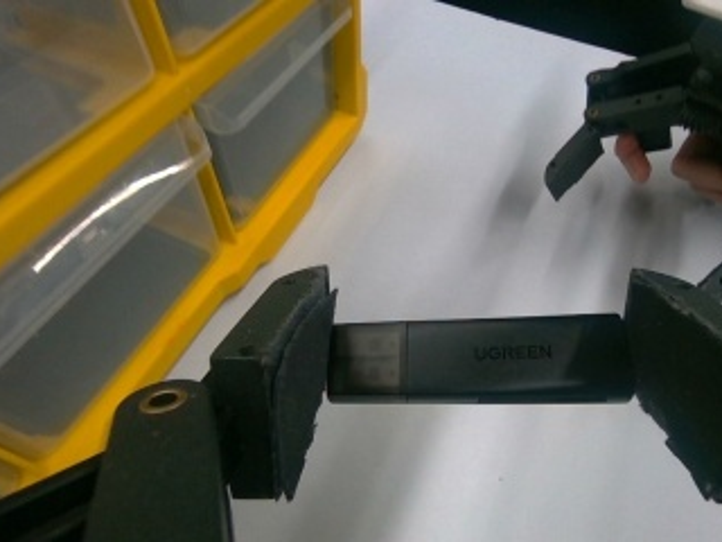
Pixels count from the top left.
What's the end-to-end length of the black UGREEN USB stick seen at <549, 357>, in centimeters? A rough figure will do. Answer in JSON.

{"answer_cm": 5}

